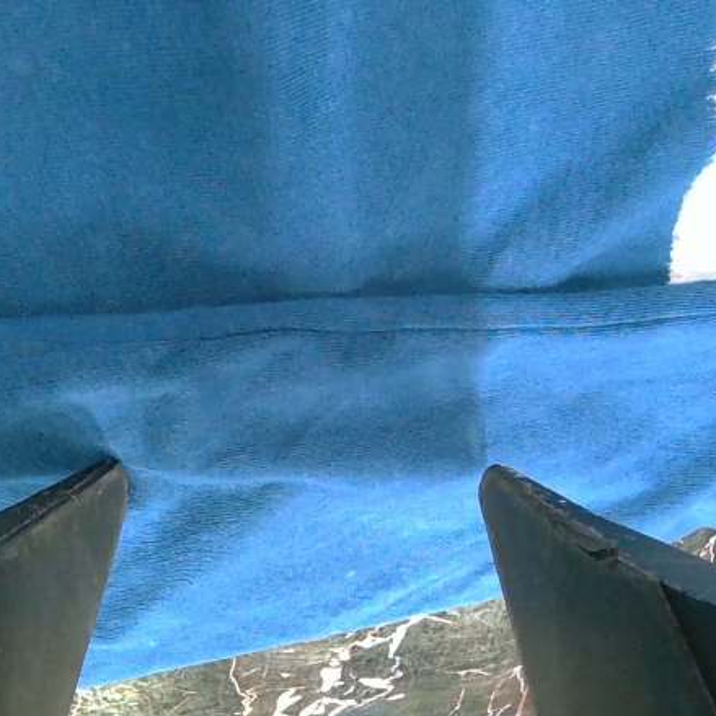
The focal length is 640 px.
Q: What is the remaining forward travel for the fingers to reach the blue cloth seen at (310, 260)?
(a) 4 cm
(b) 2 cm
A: b
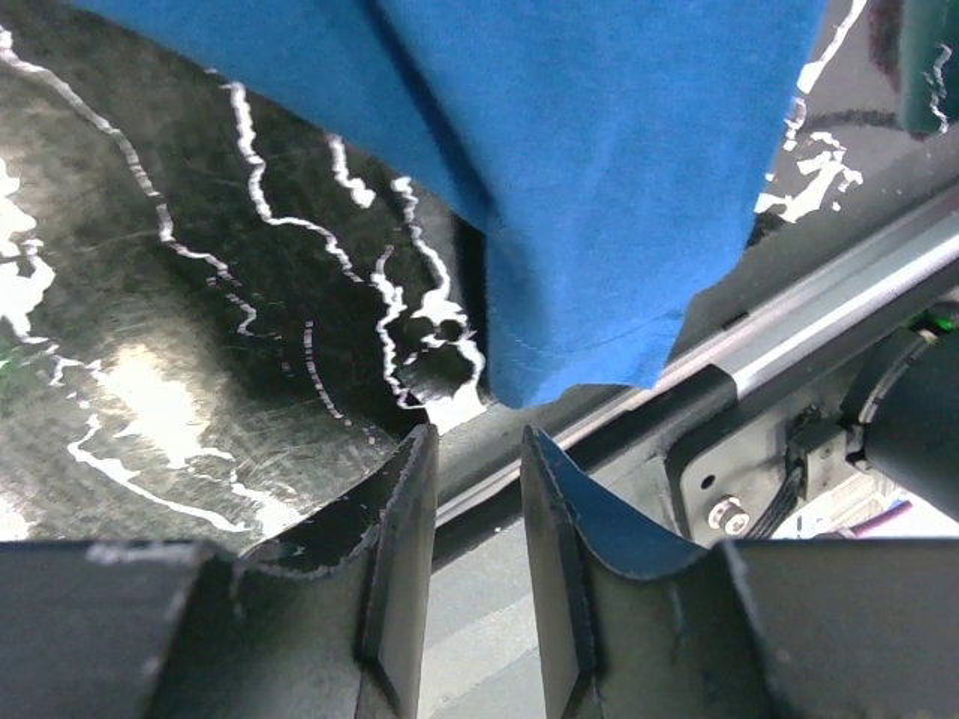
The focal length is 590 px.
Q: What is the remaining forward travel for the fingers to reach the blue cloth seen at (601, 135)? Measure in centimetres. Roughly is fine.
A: 3 cm.
